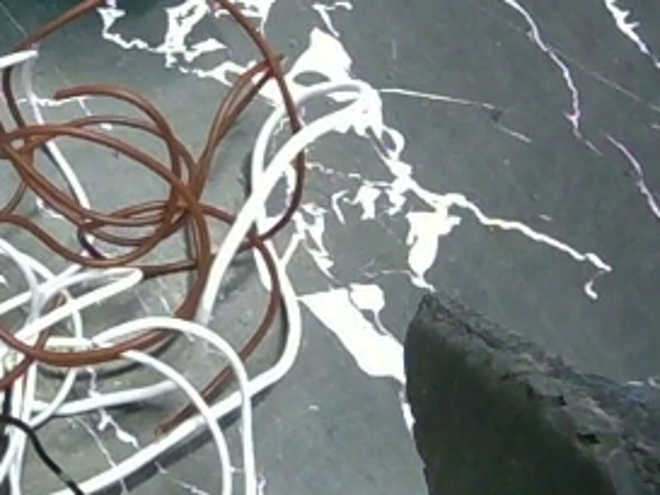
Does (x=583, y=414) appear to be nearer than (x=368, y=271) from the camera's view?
Yes

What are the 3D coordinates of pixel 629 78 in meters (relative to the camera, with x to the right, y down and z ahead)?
(0.079, -0.047, 0.306)

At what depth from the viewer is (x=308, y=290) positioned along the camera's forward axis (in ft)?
0.849

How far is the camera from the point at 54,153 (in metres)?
0.249

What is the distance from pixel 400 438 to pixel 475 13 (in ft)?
0.392

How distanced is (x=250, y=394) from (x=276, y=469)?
0.081ft

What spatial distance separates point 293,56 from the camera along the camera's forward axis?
10.95 inches

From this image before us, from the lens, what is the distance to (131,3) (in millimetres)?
269

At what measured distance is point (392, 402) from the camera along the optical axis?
257 mm

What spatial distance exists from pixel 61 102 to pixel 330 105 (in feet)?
0.229

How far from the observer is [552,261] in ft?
0.921

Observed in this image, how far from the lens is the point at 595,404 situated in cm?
10.9

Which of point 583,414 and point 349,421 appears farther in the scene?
point 349,421

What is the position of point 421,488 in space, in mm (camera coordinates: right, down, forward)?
(19, 55, 253)

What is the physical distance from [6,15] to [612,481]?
20.9 cm

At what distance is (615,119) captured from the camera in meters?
0.300

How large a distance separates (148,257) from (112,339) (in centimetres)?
2.4

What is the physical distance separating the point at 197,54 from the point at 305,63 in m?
0.029

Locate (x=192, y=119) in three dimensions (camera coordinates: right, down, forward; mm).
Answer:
(-35, -33, 265)

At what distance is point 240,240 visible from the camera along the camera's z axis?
23.3cm
